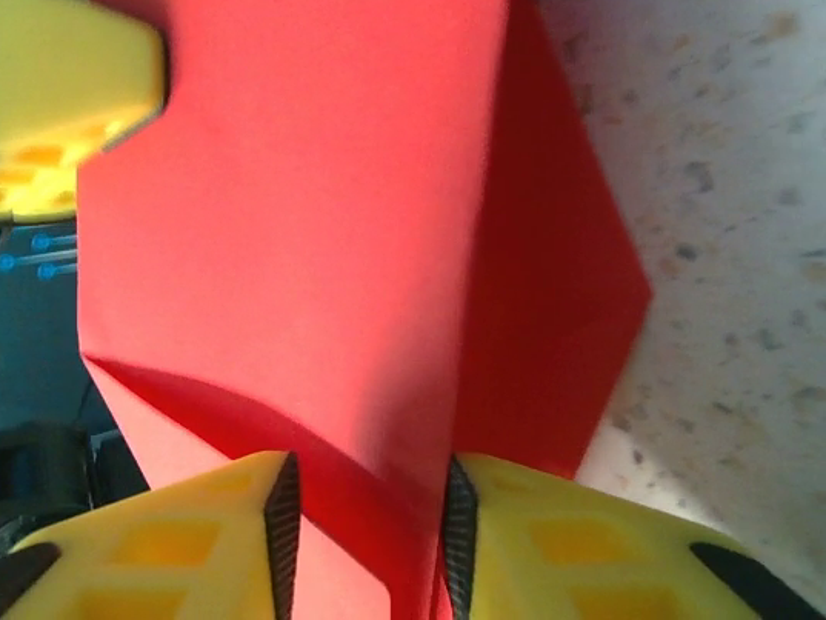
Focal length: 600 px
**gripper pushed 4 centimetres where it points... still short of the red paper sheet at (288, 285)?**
Nope

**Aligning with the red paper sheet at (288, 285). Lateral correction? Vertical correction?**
1.4 centimetres left / 2.0 centimetres up

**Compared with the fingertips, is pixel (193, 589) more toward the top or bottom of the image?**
Bottom

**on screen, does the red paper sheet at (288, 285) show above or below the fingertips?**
Above

